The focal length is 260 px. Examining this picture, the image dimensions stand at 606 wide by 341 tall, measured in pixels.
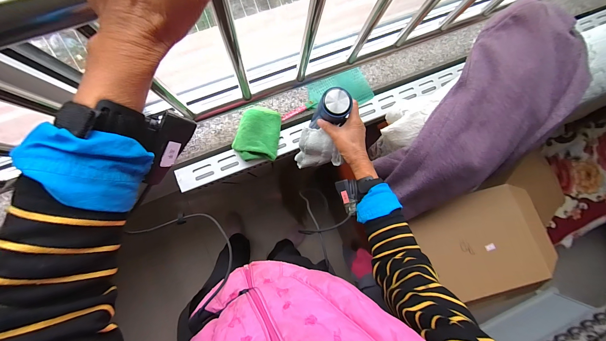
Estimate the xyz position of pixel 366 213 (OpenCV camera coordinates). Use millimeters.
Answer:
(114, 77, 459)

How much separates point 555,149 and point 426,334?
4.302ft

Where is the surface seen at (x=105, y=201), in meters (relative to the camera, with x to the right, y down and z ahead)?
(-0.146, 0.023, 0.190)

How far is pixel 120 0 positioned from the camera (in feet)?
0.62

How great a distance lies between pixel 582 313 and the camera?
1225 mm

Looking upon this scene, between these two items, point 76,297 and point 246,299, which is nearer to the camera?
point 76,297

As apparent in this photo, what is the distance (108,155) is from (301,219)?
1.20m

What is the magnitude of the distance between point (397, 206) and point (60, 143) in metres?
0.44

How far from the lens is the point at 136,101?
0.20 meters

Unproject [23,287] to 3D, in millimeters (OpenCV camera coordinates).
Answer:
(-177, 74, 162)

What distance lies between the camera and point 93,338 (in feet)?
0.59

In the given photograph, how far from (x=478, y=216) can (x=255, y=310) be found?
671mm

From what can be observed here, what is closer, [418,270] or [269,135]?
[418,270]

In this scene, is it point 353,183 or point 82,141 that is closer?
point 82,141

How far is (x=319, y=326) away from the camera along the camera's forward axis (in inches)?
9.14

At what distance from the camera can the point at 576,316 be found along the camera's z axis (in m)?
1.21

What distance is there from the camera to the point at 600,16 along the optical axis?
851 mm

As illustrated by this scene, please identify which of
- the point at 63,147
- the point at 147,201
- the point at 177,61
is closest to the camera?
the point at 63,147

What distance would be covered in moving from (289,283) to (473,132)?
1.443 feet

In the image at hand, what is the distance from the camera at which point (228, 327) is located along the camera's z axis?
28.2 centimetres

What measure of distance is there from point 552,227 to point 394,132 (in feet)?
3.32

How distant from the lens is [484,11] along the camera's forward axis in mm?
653

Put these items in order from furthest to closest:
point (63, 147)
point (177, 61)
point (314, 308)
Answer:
point (177, 61), point (314, 308), point (63, 147)
